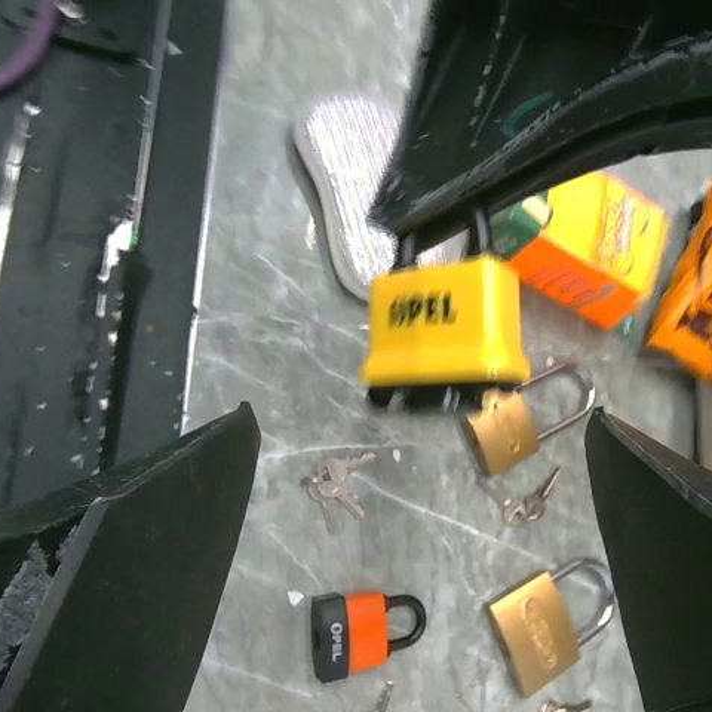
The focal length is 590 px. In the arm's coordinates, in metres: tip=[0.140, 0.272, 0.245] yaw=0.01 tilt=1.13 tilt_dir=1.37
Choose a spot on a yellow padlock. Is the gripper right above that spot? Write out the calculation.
Yellow padlock: at (447, 344)
Going straight down, the gripper lands at: (285, 454)
Offset right in the image ~ 0.009 m
Offset up in the image ~ 0.023 m
Image right, in the arm's axes = (cos(yaw), sin(yaw)) = (cos(0.01), sin(0.01)) = (1.000, 0.010)
Image up, in the arm's axes = (-sin(yaw), cos(yaw)) = (-0.010, 1.000)
Move = offset right * image right + offset up * image up = 0.009 * (1.000, 0.010) + 0.023 * (-0.010, 1.000) = (0.009, 0.023) m
Target = tip + move = (0.140, 0.272) + (0.009, 0.023) = (0.149, 0.295) m
Length of the move = sqrt(0.009**2 + 0.023**2) = 0.025 m
Lined up (within 0.02 m)? 0.025 >= 0.02, so no
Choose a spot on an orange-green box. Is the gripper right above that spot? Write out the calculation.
Orange-green box: at (585, 241)
Going straight down, the gripper lands at: (285, 454)
Offset right in the image ~ 0.182 m
Offset up in the image ~ 0.144 m
Image right, in the arm's axes = (cos(yaw), sin(yaw)) = (cos(0.01), sin(0.01)) = (1.000, 0.010)
Image up, in the arm's axes = (-sin(yaw), cos(yaw)) = (-0.010, 1.000)
Move = offset right * image right + offset up * image up = 0.182 * (1.000, 0.010) + 0.144 * (-0.010, 1.000) = (0.181, 0.146) m
Target = tip + move = (0.140, 0.272) + (0.181, 0.146) = (0.321, 0.418) m
Length of the move = sqrt(0.181**2 + 0.146**2) = 0.233 m
Lined up (within 0.02 m)? 0.233 >= 0.02, so no
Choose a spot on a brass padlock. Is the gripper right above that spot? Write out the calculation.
Brass padlock: at (533, 622)
Going straight down, the gripper lands at: (285, 454)
Offset right in the image ~ 0.168 m
Offset up in the image ~ -0.110 m
Image right, in the arm's axes = (cos(yaw), sin(yaw)) = (cos(0.01), sin(0.01)) = (1.000, 0.010)
Image up, in the arm's axes = (-sin(yaw), cos(yaw)) = (-0.010, 1.000)
Move = offset right * image right + offset up * image up = 0.168 * (1.000, 0.010) + (-0.110) * (-0.010, 1.000) = (0.169, -0.108) m
Target = tip + move = (0.140, 0.272) + (0.169, -0.108) = (0.309, 0.164) m
Length of the move = sqrt(0.169**2 + (-0.108)**2) = 0.201 m
Lined up (within 0.02 m)? 0.201 >= 0.02, so no
